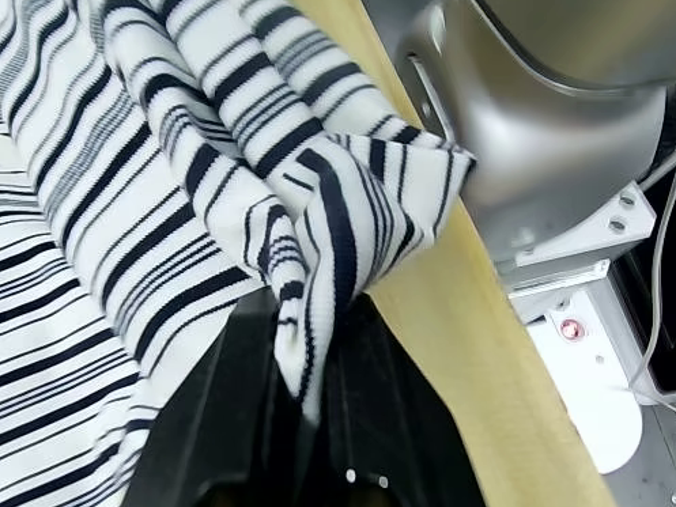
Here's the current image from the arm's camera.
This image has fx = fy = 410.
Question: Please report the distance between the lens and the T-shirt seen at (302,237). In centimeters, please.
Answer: about 7.5 centimeters

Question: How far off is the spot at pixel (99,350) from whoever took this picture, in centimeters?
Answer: about 12.9 centimeters

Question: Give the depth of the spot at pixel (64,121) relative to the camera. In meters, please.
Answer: about 0.143 meters

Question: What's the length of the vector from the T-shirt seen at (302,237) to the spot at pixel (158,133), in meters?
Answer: about 0.074 meters

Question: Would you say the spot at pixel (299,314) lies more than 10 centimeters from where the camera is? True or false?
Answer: false

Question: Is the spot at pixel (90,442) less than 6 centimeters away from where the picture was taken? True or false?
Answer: false

